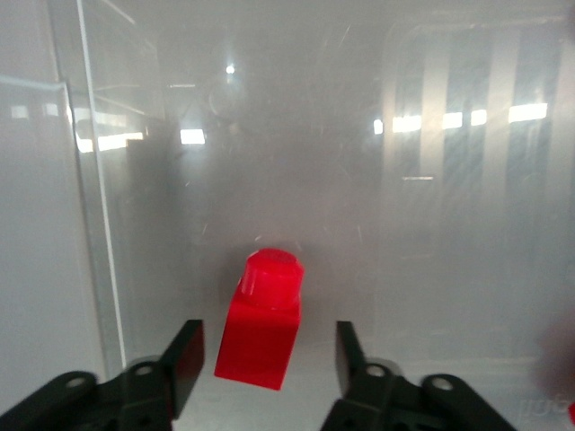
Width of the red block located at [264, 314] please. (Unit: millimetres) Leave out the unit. 30
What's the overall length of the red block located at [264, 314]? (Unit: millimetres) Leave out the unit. 62
